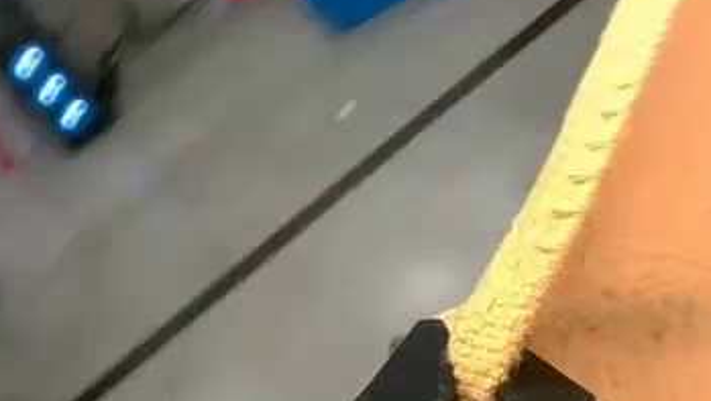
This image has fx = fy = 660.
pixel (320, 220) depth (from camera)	1.93 m.
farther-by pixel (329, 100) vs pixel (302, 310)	0.62 m.
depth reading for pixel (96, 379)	1.81 m.
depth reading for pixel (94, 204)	2.45 m.
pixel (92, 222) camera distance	2.37 m.
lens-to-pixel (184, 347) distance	1.78 m.
